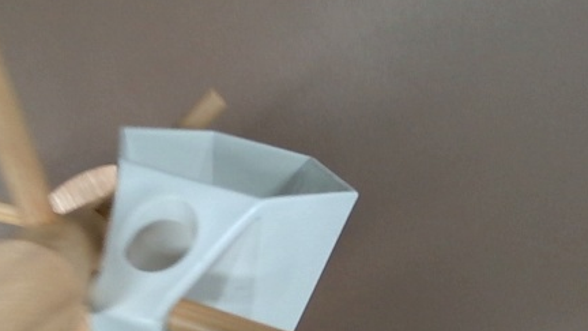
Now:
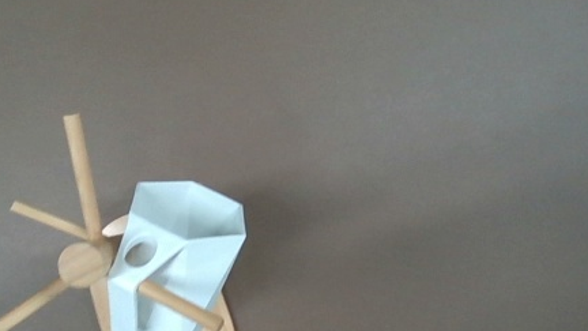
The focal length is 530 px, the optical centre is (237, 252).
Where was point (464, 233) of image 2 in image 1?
[541, 139]
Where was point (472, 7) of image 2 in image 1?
out of view
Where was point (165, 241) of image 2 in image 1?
[213, 208]
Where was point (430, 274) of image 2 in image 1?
[504, 200]
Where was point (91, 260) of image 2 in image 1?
[45, 284]
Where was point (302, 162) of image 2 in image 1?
[321, 66]
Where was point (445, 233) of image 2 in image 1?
[517, 142]
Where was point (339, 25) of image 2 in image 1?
out of view
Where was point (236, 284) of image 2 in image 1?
hidden
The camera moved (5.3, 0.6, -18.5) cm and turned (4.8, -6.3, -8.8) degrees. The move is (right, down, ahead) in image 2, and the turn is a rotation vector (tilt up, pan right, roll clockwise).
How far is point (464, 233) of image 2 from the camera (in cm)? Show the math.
Same point in image 1: (541, 139)
Lens distortion: small
With the camera's turn undone = (541, 139) rotated by (-4.8, 6.3, 8.8) degrees = (631, 233)
Parallax in x = 631 − 464 = 167 px
Pixels from centre = 631 − 237 = 394 px
Depth = (focal length × move right − pixels from centre × move ahead) ÷ parallax = (530 × 5.3 − 394 × (-18.5)) ÷ 167 = (2809 − (-7289)) ÷ 167 = 10098 ÷ 167 = 60.5 cm
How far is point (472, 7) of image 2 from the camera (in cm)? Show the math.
Same point in image 1: out of view, so can't triangulate
Estimated depth ≈ 58.7 cm
